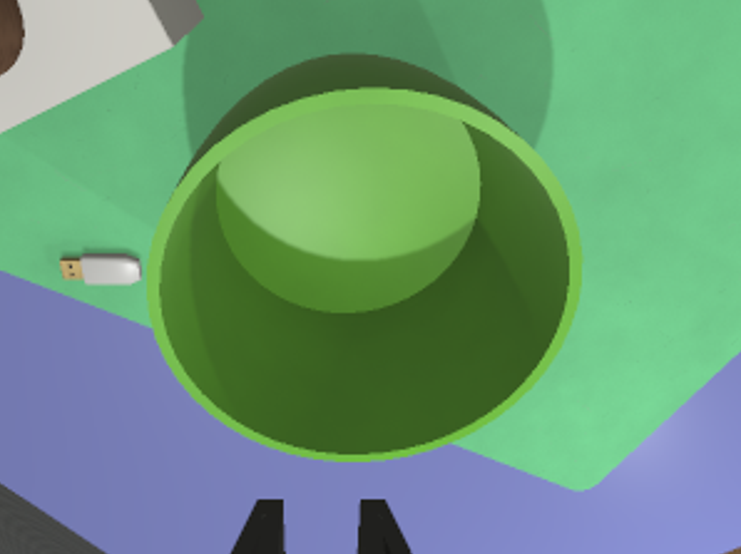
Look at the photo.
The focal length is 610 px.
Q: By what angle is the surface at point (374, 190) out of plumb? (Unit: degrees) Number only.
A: 90
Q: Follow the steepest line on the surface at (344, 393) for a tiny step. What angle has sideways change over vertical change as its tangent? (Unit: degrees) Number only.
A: 3
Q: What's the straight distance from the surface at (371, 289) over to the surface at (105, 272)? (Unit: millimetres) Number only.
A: 149
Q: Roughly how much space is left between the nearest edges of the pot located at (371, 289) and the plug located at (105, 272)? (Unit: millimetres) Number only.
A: 44
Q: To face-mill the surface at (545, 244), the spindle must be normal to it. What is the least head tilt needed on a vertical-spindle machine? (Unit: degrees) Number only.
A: 89
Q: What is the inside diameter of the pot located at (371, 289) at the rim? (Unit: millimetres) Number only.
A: 155
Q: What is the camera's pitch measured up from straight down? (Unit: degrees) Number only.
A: 30
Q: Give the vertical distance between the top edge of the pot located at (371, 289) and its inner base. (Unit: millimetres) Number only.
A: 106
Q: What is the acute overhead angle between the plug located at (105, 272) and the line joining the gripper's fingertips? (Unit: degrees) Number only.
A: 2
